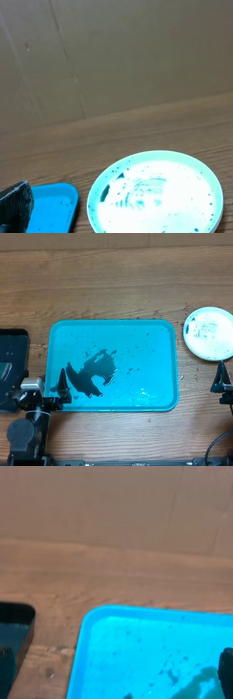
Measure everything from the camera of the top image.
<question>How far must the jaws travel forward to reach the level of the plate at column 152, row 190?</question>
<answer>Approx. 17.3 centimetres.</answer>
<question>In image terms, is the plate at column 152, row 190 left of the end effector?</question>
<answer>No</answer>
